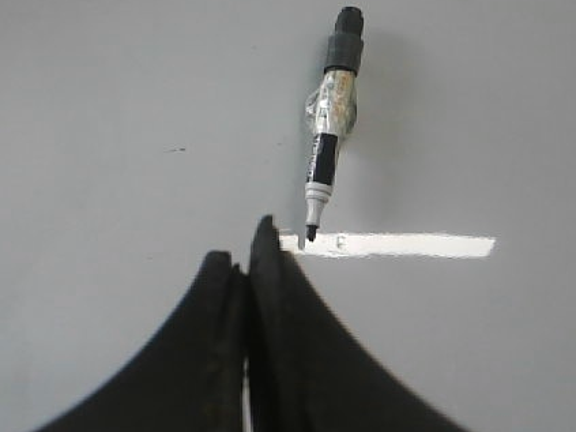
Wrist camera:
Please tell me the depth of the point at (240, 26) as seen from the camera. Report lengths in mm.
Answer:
~394 mm
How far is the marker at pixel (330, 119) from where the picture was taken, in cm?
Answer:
~36.6 cm
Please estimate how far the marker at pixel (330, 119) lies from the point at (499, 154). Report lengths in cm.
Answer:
~10.6 cm
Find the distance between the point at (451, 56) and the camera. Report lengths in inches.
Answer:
~15.9 in
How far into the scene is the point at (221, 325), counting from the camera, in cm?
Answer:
~9.6 cm
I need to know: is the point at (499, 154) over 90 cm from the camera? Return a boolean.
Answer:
False
